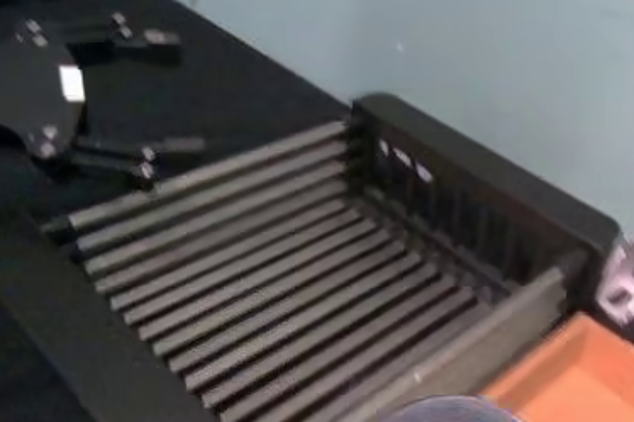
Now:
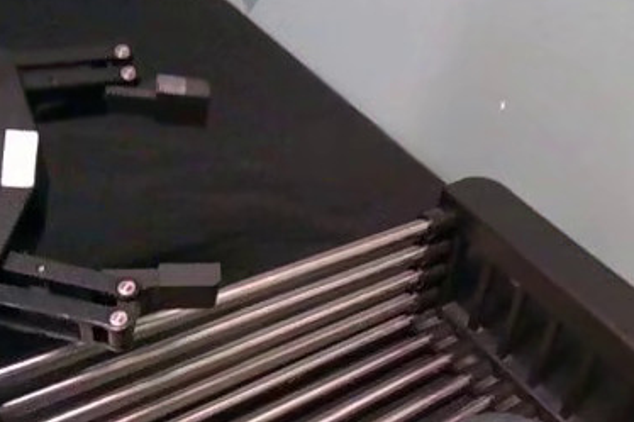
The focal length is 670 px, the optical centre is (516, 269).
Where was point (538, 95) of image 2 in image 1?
[423, 34]
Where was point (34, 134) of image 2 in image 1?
[78, 69]
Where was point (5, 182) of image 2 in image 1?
[67, 97]
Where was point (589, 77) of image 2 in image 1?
[454, 13]
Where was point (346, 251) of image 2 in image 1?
[286, 145]
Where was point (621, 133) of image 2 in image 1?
[483, 51]
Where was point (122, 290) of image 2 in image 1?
[145, 153]
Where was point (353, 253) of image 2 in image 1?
[291, 146]
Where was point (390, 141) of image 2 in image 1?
[323, 92]
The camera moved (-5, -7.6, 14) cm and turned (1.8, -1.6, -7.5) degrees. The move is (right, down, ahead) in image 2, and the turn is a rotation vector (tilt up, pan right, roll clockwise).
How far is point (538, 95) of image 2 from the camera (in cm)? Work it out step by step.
In image 1: (423, 34)
Lens distortion: small
Without the rotation = (423, 34) rotated by (-1.8, 1.6, 7.5) degrees = (472, 49)
Shift in x = 472 − 538 = -66 px
Pixels from centre = 472 − 516 = -44 px
Depth = (focal length × move right − pixels from centre × move ahead) ÷ shift = (670 × (-5) − (-44) × 14) ÷ (-66) = (-3350 − (-616)) ÷ (-66) = -2734 ÷ (-66) = 41.4 cm
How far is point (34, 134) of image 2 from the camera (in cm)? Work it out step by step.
In image 1: (78, 69)
Lens distortion: too large to triangulate
Depth by eye ≈ 20.6 cm
